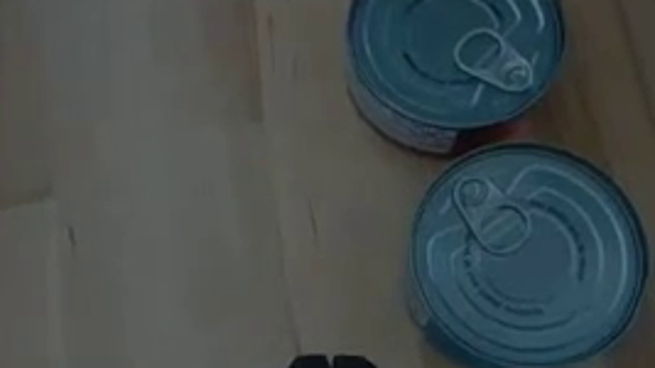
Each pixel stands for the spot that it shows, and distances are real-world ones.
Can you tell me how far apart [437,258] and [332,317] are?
5.1 cm

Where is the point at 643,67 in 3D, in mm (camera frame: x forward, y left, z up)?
(359, -134, 49)

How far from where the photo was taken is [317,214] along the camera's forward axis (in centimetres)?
33.2

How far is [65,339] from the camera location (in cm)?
31.0

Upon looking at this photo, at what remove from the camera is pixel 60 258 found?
0.32m

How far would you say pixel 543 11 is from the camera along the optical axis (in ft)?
1.08

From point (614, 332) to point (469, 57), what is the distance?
0.12 metres

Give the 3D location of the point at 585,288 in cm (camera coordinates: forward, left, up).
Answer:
(29.0, -9.1, -3.7)

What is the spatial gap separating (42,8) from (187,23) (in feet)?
0.23

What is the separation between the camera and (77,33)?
0.36 meters

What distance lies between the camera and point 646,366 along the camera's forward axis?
312 mm

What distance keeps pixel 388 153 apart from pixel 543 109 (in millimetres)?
68

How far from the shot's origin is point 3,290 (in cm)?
31.7

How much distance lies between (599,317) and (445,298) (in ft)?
0.18

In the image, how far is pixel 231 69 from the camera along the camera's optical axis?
356 millimetres

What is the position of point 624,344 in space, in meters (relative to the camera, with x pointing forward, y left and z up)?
(0.315, -0.114, -0.063)

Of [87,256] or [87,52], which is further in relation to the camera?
[87,52]

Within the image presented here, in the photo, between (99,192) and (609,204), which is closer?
(609,204)

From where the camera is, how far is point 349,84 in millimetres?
335

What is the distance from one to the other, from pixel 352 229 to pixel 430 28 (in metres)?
0.09
